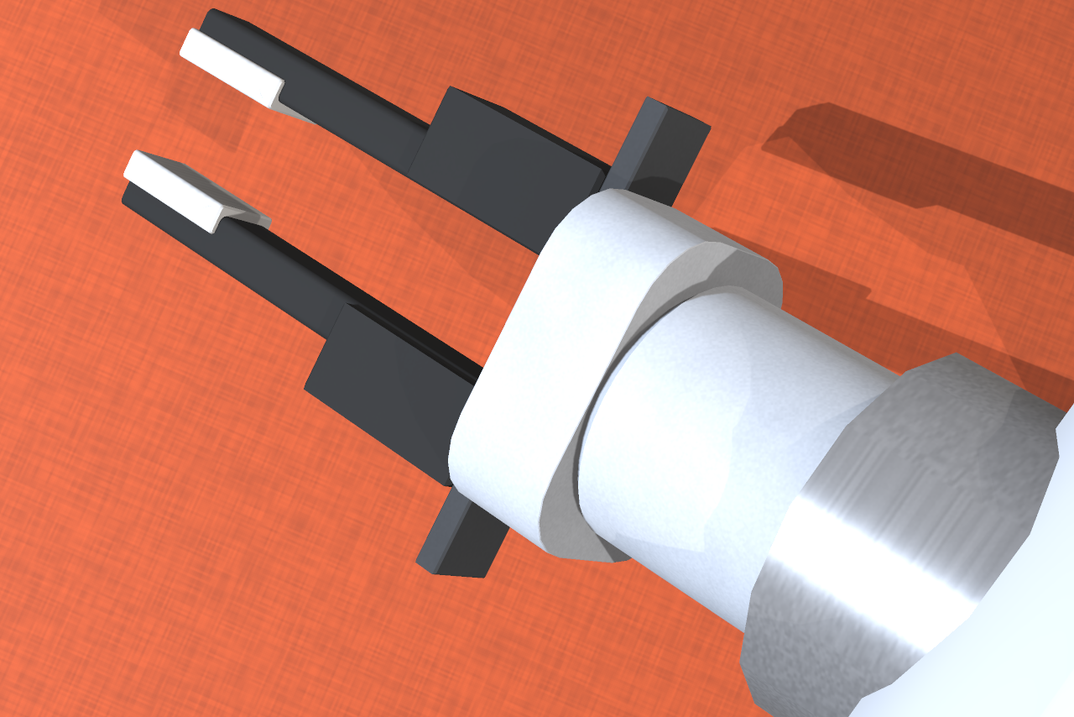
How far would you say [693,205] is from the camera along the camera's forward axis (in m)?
0.659

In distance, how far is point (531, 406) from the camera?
0.427 meters

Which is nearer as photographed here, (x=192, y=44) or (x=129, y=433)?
(x=192, y=44)

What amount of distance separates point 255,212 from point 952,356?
0.597 feet

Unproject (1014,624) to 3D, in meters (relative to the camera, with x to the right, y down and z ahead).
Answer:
(0.076, 0.043, 0.353)

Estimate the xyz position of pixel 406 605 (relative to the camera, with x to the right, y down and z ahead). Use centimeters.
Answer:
(-3.8, 7.2, 64.0)

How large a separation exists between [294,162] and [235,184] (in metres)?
0.019

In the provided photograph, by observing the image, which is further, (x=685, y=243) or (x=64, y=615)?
(x=64, y=615)

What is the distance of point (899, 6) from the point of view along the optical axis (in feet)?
2.195

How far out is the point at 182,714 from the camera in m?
0.635

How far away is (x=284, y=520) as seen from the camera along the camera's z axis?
643 mm

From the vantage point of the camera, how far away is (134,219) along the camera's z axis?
656 mm

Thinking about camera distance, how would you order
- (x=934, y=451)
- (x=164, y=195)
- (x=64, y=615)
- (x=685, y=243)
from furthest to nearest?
(x=64, y=615)
(x=164, y=195)
(x=685, y=243)
(x=934, y=451)

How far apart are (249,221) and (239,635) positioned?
0.171m

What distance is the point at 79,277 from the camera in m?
0.653

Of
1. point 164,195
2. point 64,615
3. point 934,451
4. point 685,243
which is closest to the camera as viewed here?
point 934,451

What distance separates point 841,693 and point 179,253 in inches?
12.93

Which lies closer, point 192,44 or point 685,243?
point 685,243

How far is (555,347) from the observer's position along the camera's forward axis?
426 mm

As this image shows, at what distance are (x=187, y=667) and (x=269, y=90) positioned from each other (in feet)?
0.683

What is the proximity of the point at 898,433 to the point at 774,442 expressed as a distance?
2.6cm

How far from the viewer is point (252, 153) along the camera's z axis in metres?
0.659

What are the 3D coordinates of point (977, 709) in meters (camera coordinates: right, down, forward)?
(0.070, 0.055, 0.348)
